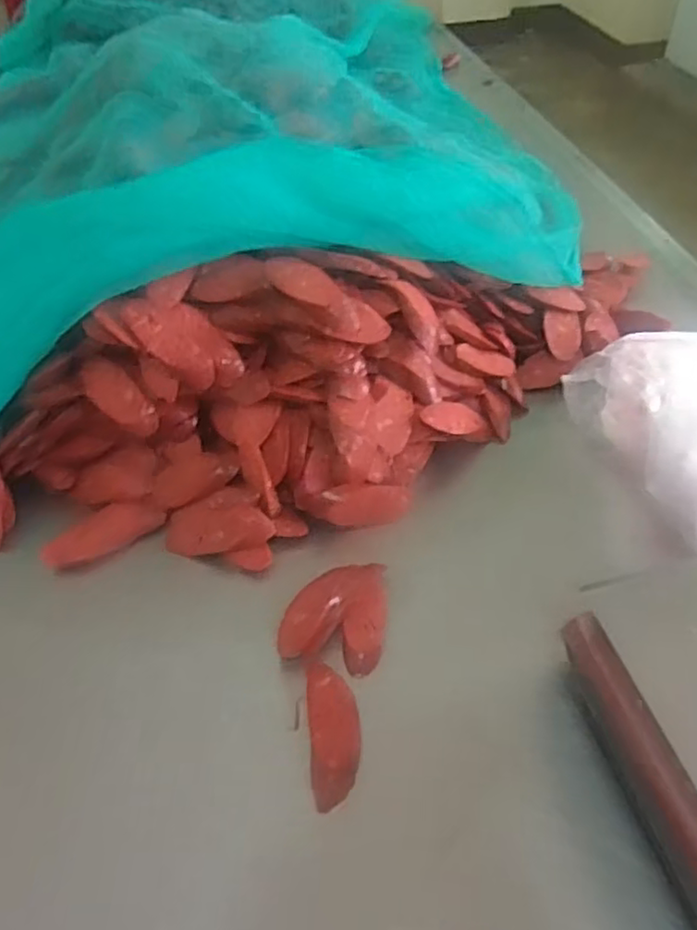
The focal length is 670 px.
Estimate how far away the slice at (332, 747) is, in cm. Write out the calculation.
Opposite edges: (318, 662), (328, 812)
True size ≈ 11.2 cm
Size in pixels = √((328 − 318)² + (812 − 662)²) = 150 px
Depth = focal length × true size / size in pixels = 670 × 11.2 / 150 = 50.0 cm
